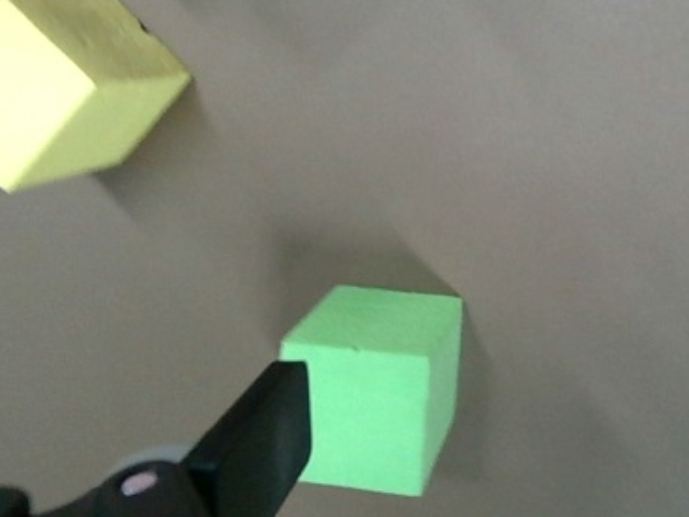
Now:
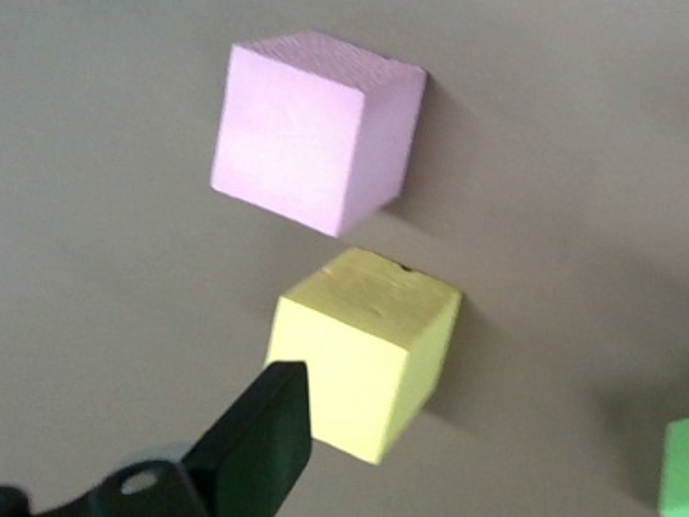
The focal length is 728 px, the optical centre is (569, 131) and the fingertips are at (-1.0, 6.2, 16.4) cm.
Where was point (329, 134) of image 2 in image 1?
out of view
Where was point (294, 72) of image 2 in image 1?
out of view
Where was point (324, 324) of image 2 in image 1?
[19, 22]
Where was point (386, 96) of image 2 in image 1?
out of view
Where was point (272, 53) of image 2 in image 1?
out of view
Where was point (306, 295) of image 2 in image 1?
out of view
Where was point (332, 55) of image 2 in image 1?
out of view
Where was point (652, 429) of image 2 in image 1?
[318, 284]
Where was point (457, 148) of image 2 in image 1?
out of view
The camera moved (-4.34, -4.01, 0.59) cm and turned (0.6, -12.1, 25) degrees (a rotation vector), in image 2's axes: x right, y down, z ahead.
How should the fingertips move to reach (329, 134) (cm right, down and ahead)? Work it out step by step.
Match in image 1: out of view, so can't triangulate
Depth ≈ 28.7 cm
Right of the camera = (x − centre x) × depth ÷ focal length = (329 − 569) × 28.7 ÷ 728 = -9.5 cm
Down from the camera = (y − centre y) × depth ÷ focal length = (134 − 131) × 28.7 ÷ 728 = 0.1 cm
From the fingertips = (right, down, depth) − fingertips = (-9.5, 0.1, 28.7) − (-1.0, 6.2, 16.4) = (-8.5, -6.1, 12.3) cm
Between the fingers? no
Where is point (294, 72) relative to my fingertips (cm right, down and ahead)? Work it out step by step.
Match in image 1: out of view, so can't triangulate
Depth ≈ 28.5 cm
Right of the camera = (x − centre x) × depth ÷ focal length = (294 − 569) × 28.5 ÷ 728 = -10.8 cm
Down from the camera = (y − centre y) × depth ÷ focal length = (72 − 131) × 28.5 ÷ 728 = -2.3 cm
From the fingertips = (right, down, depth) − fingertips = (-10.8, -2.3, 28.5) − (-1.0, 6.2, 16.4) = (-9.8, -8.5, 12.1) cm
Between the fingers? no
